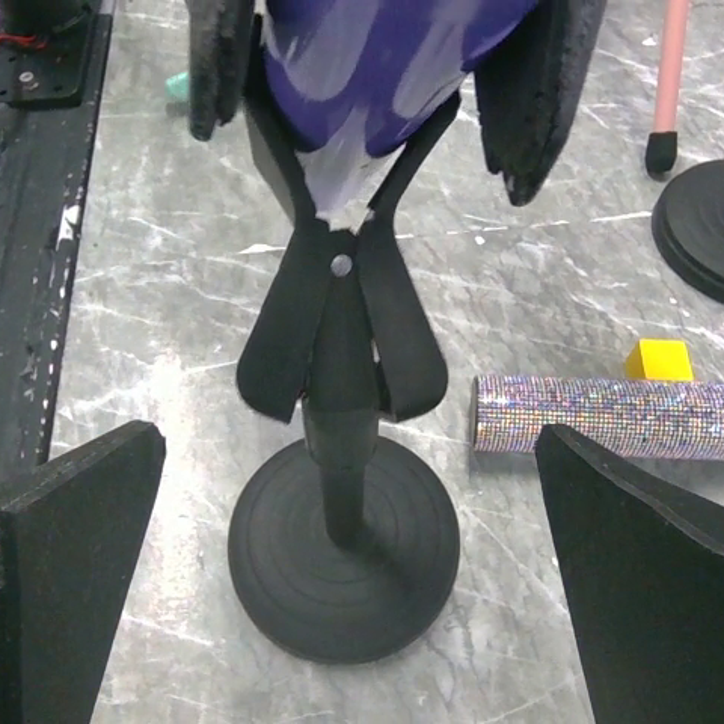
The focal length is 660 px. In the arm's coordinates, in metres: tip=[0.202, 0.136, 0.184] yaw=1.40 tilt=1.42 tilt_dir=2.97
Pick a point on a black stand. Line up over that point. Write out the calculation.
Black stand: at (337, 341)
Going straight down, the gripper lands at: (364, 599)
Gap right in the picture ≈ -0.002 m
Gap up in the picture ≈ 0.024 m
Picture right, in the arm's axes = (cos(yaw), sin(yaw)) = (cos(1.40), sin(1.40)) = (0.170, 0.985)
Picture up, in the arm's axes = (-sin(yaw), cos(yaw)) = (-0.985, 0.170)
Move = gap right × picture right + gap up × picture up = -0.002 × (0.170, 0.985) + 0.024 × (-0.985, 0.170) = (-0.024, 0.002) m
New position = tip + move = (0.202, 0.136) + (-0.024, 0.002) = (0.178, 0.138) m
Length of the move = √((-0.024)² + 0.002²) = 0.024 m
Lined up already (within 0.02 m)? 0.024 ≥ 0.02, so no
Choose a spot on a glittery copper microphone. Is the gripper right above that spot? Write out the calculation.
Glittery copper microphone: at (684, 420)
Going straight down, the gripper lands at: (364, 599)
Gap right in the picture ≈ 0.152 m
Gap up in the picture ≈ 0.075 m
Picture right, in the arm's axes = (cos(yaw), sin(yaw)) = (cos(1.40), sin(1.40)) = (0.170, 0.985)
Picture up, in the arm's axes = (-sin(yaw), cos(yaw)) = (-0.985, 0.170)
Move = gap right × picture right + gap up × picture up = 0.152 × (0.170, 0.985) + 0.075 × (-0.985, 0.170) = (-0.048, 0.162) m
New position = tip + move = (0.202, 0.136) + (-0.048, 0.162) = (0.154, 0.298) m
Length of the move = √((-0.048)² + 0.162²) = 0.169 m
Lined up (within 0.02 m)? 0.169 ≥ 0.02, so no
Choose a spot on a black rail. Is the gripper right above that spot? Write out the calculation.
Black rail: at (3, 300)
Going straight down, the gripper lands at: (364, 599)
Gap right in the picture ≈ -0.219 m
Gap up in the picture ≈ 0.173 m
Picture right, in the arm's axes = (cos(yaw), sin(yaw)) = (cos(1.40), sin(1.40)) = (0.170, 0.985)
Picture up, in the arm's axes = (-sin(yaw), cos(yaw)) = (-0.985, 0.170)
Move = gap right × picture right + gap up × picture up = -0.219 × (0.170, 0.985) + 0.173 × (-0.985, 0.170) = (-0.208, -0.186) m
New position = tip + move = (0.202, 0.136) + (-0.208, -0.186) = (-0.006, -0.050) m
Length of the move = √((-0.208)² + (-0.186)²) = 0.279 m
Lined up (within 0.02 m)? 0.279 ≥ 0.02, so no
